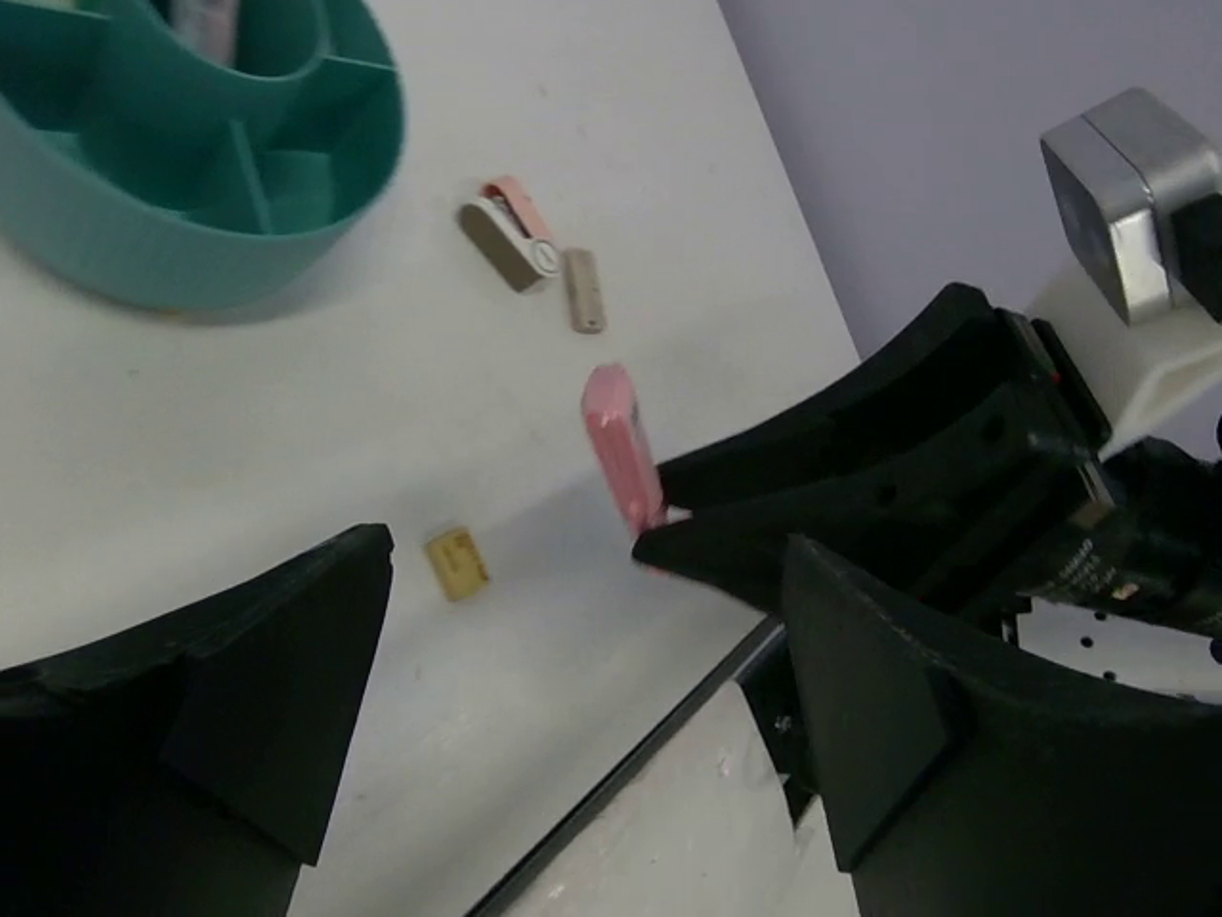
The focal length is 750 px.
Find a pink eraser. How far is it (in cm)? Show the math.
Position in the image: (608, 402)
Endpoints: (598, 456), (646, 442)
Span in pixels = sqrt((646 - 598)**2 + (456 - 442)**2) = 50 px
Actual span ~ 1.5 cm
Depth = focal length * actual span / span in pixels = 750 * 1.5 / 50 = 22.5 cm
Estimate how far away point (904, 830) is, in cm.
8.4
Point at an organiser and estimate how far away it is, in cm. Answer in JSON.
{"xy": [172, 180], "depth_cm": 27.8}
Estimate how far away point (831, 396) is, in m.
0.236
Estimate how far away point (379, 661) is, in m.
0.344
